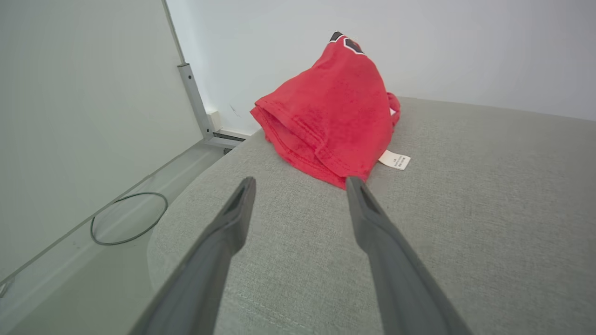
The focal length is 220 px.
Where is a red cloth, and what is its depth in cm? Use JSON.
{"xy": [326, 119], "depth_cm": 28.4}
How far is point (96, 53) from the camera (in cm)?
57.8
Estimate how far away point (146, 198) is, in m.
0.824
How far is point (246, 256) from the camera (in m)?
0.218
